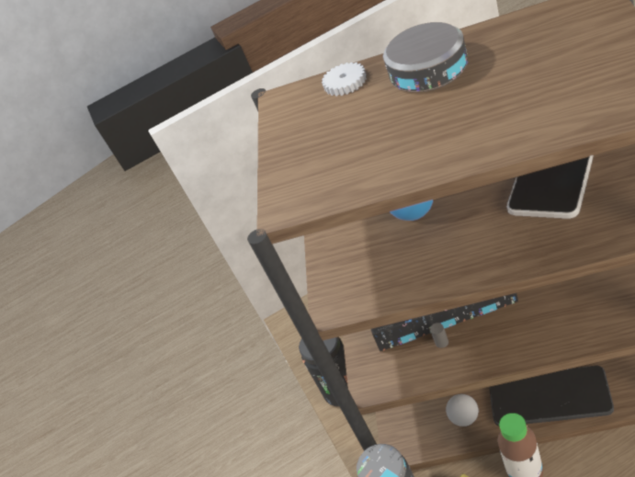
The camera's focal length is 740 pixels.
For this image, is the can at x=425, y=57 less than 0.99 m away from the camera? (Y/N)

Y

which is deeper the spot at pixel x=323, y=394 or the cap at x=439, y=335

the spot at pixel x=323, y=394

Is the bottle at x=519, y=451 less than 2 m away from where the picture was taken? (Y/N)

Y

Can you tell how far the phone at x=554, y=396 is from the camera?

0.993 m

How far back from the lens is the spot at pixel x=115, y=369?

2.352 m

